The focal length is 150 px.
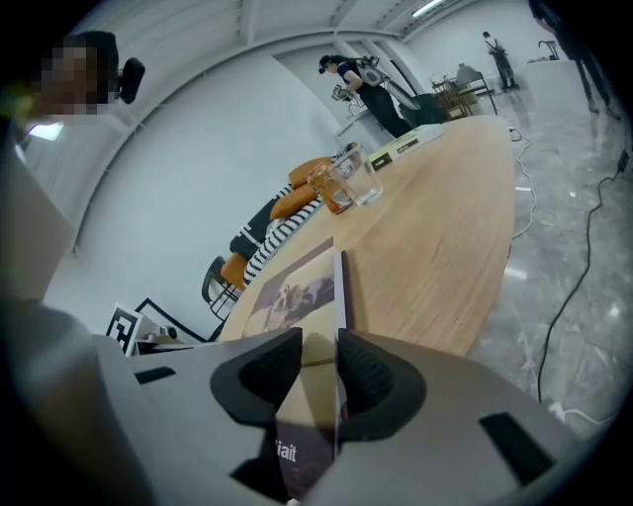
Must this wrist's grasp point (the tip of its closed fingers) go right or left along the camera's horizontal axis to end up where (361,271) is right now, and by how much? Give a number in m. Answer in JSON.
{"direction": "right", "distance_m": 0.053}

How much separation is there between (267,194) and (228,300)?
140.5cm

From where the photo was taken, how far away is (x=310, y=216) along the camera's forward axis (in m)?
1.223

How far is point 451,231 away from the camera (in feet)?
0.391

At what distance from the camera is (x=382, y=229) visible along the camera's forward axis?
7.83 inches

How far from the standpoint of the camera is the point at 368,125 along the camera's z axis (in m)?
1.452

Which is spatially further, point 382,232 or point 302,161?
point 302,161

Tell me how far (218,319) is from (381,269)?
238.4 cm

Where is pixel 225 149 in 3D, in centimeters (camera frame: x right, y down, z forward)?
(-114.8, -126.9, 137.8)

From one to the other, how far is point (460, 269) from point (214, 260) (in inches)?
82.33

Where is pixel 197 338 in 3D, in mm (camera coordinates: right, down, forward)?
(-1819, 1210, 1655)

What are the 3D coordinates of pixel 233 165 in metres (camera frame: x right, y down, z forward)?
(-1.038, -1.076, 1.469)

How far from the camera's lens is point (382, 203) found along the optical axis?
25.0cm

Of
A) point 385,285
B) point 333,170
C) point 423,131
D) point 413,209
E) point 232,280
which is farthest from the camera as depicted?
point 232,280

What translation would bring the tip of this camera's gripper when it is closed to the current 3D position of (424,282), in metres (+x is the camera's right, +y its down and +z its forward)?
(0.092, -0.032, 0.002)

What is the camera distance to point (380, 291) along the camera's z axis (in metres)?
0.134

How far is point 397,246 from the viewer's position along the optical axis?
6.27 inches

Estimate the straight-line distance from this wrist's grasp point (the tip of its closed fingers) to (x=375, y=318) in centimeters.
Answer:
5.4

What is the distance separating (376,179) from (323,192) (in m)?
0.114

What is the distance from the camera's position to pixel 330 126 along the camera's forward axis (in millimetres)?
1761

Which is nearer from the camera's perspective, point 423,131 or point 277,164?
point 423,131

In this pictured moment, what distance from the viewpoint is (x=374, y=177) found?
10.31 inches

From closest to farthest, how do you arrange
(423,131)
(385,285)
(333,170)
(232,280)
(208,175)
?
(385,285)
(333,170)
(423,131)
(232,280)
(208,175)

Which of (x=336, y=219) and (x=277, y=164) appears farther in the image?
(x=277, y=164)

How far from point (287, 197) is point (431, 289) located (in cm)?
154.2

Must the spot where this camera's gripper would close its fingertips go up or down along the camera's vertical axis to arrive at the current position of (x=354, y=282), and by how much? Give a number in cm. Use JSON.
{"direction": "up", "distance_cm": 2.4}

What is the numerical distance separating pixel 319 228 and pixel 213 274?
71.94 inches
